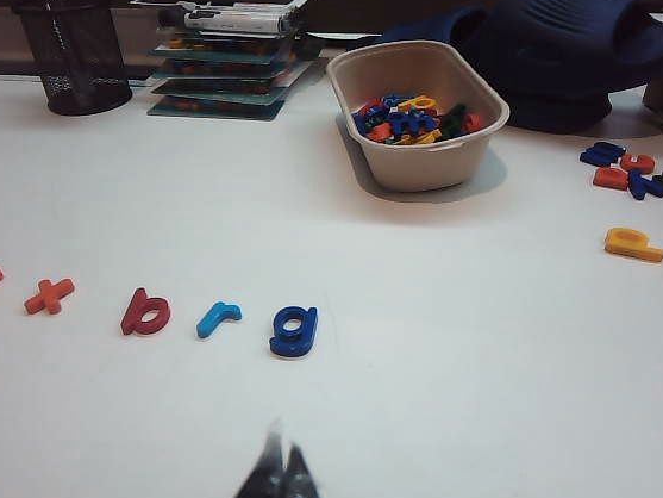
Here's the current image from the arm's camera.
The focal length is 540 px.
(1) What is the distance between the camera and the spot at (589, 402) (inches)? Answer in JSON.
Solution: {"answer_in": 9.8}
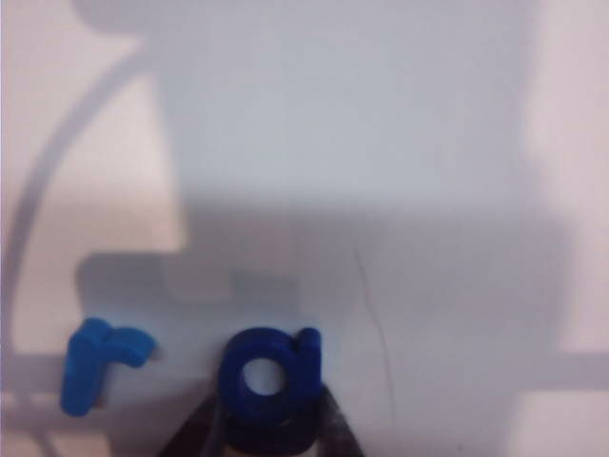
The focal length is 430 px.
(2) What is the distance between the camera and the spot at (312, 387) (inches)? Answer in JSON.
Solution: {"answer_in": 3.8}
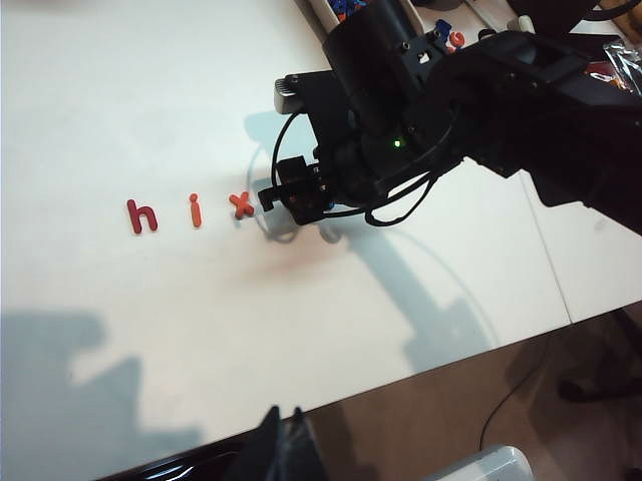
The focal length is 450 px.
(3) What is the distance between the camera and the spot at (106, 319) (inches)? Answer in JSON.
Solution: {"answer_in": 15.3}
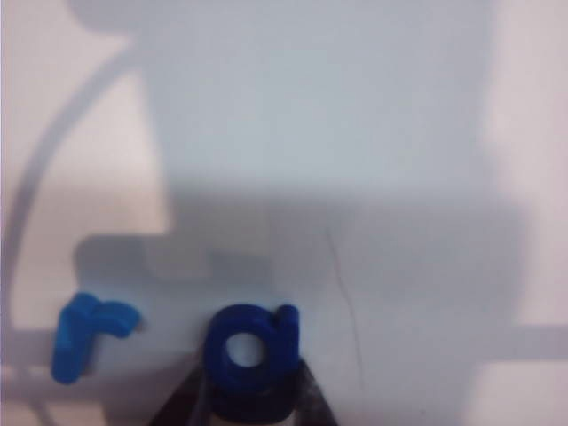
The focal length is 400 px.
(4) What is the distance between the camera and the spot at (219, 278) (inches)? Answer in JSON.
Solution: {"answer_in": 3.9}
